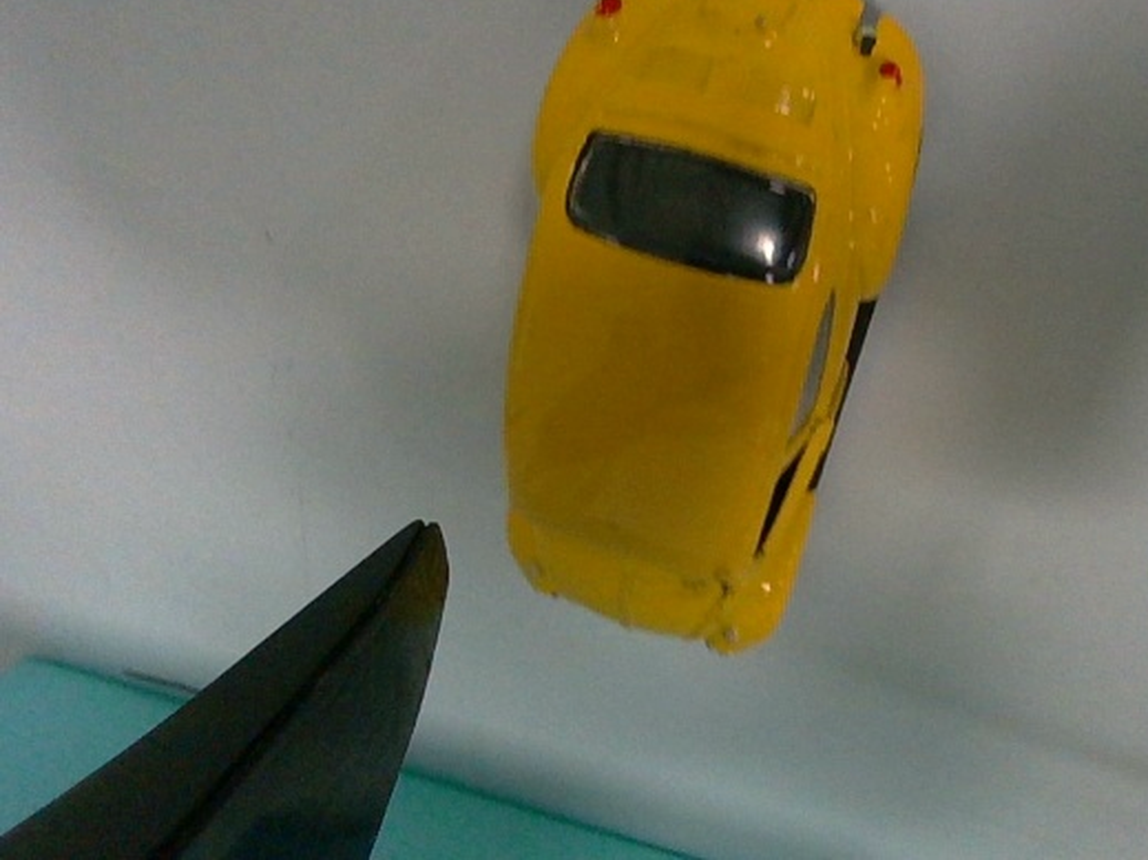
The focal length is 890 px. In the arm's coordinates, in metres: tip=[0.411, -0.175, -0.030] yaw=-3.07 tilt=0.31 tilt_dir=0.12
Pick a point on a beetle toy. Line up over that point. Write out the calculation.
Beetle toy: pixel (697, 308)
Going straight down, the gripper lands at: (784, 527)
Gap right in the picture ≈ -0.010 m
Gap up in the picture ≈ 0.028 m
Picture right, in the arm's axes = (cos(yaw), sin(yaw)) = (cos(-3.07), sin(-3.07)) = (-0.997, -0.072)
Picture up, in the arm's axes = (-sin(yaw), cos(yaw)) = (0.072, -0.997)
Move = gap right × picture right + gap up × picture up = -0.010 × (-0.997, -0.072) + 0.028 × (0.072, -0.997) = (0.012, -0.027) m
New position = tip + move = (0.411, -0.175) + (0.012, -0.027) = (0.423, -0.202) m
Distance to move = √(0.012² + (-0.027)²) = 0.030 m
Lined up to begin with (within 0.02 m)? 0.030 ≥ 0.02, so no
